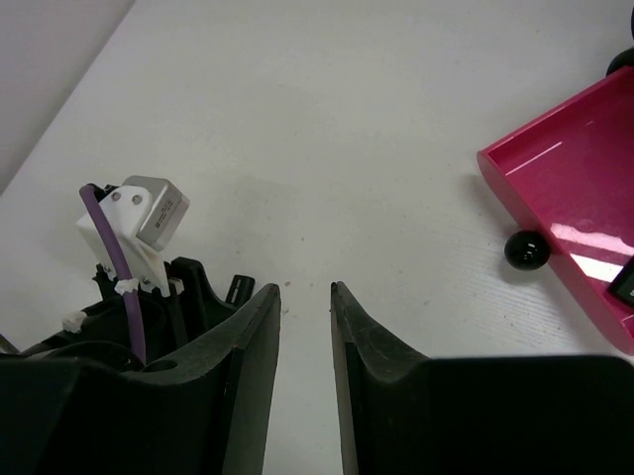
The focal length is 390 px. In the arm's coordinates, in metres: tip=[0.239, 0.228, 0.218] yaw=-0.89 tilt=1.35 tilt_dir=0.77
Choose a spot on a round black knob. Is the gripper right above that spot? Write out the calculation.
Round black knob: at (527, 249)
Where the gripper would land: (399, 364)
Gap right in the image ≈ 0.105 m
Gap up in the image ≈ 0.068 m
Image right, in the arm's axes = (cos(yaw), sin(yaw)) = (cos(-0.89), sin(-0.89)) = (0.629, -0.777)
Image up, in the arm's axes = (-sin(yaw), cos(yaw)) = (0.777, 0.629)
Move = gap right * image right + gap up * image up = 0.105 * (0.629, -0.777) + 0.068 * (0.777, 0.629) = (0.119, -0.039) m
New position = tip + move = (0.239, 0.228) + (0.119, -0.039) = (0.358, 0.189) m
Length of the move = sqrt(0.119^2 + (-0.039)^2) = 0.125 m
Lined up (within 0.02 m)? 0.125 >= 0.02, so no
